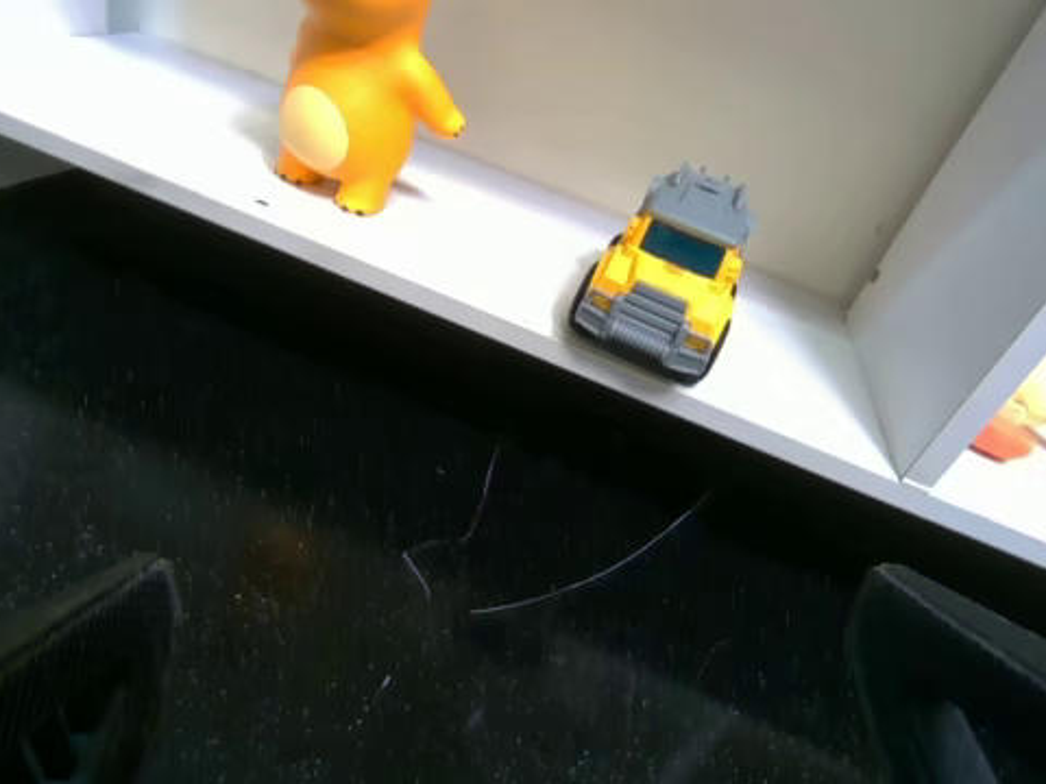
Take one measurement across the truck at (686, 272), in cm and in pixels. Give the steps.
Physical size ≈ 5.5 cm
Edges: (614, 237), (735, 297)
Apparent size = √((735 − 614)² + (297 − 237)²) = 135 px
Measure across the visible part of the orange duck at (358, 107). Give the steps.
Physical size ≈ 8.2 cm
Edges: (282, 107), (456, 107)
Apparent size = 456 − 282 = 174 px
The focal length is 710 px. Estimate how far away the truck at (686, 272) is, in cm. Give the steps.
Distance from the camera = focal length × physical size / apparent size = 710 × 5.5 / 135 = 28.9 cm
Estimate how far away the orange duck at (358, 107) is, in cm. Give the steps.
Distance from the camera = focal length × physical size / apparent size = 710 × 8.2 / 174 = 33.5 cm
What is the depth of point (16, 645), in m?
0.074
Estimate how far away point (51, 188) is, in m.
0.483
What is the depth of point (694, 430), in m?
0.459
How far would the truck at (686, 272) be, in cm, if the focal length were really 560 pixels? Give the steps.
Distance from the camera = focal length × physical size / apparent size = 560 × 5.5 / 135 = 22.8 cm
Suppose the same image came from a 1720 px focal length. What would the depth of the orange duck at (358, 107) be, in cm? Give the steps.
Distance from the camera = focal length × physical size / apparent size = 1720 × 8.2 / 174 = 81.1 cm
